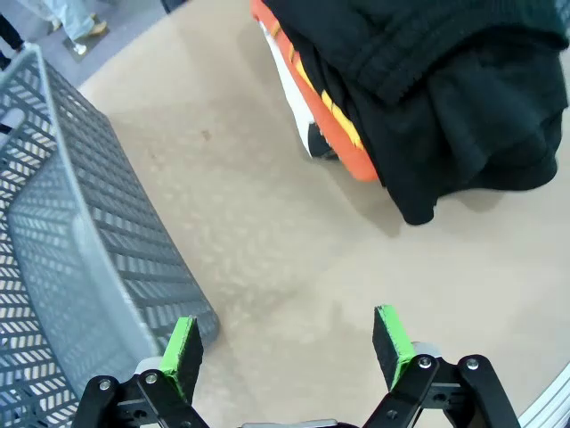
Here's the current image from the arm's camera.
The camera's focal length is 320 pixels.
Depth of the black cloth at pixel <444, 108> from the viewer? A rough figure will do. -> About 16 cm
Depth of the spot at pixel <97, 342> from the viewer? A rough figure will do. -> About 27 cm
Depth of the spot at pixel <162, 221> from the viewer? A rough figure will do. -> About 28 cm
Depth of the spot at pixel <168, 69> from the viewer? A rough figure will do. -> About 32 cm
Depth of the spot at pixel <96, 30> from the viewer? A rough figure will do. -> About 149 cm
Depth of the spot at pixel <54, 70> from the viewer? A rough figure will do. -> About 22 cm
